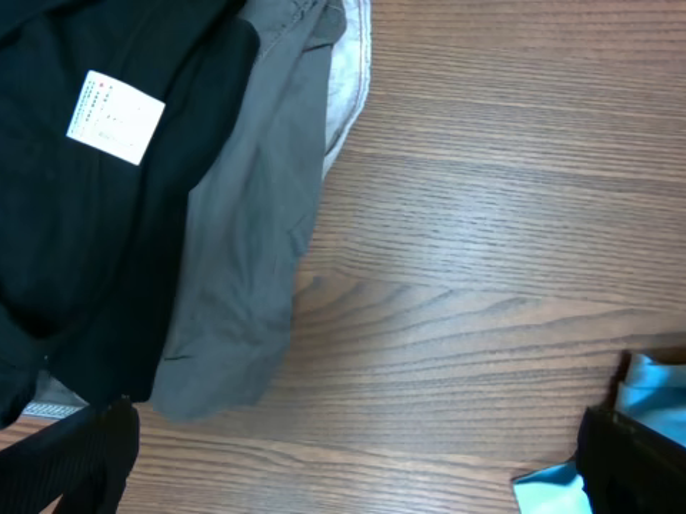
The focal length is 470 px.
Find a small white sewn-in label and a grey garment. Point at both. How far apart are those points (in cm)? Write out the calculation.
Small white sewn-in label: pixel (119, 113), depth ≈ 17.4 cm
Grey garment: pixel (255, 197), depth ≈ 24.0 cm
Gap across the image ≈ 4.3 cm
Depth gap = 24.0 - 17.4 = 6.6 cm
Distance = √(gap across the image² + depth gap²) = √(4.3² + 6.6²) = 7.9 cm
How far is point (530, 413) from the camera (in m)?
0.333
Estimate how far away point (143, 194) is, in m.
0.187
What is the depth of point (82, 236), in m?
0.184
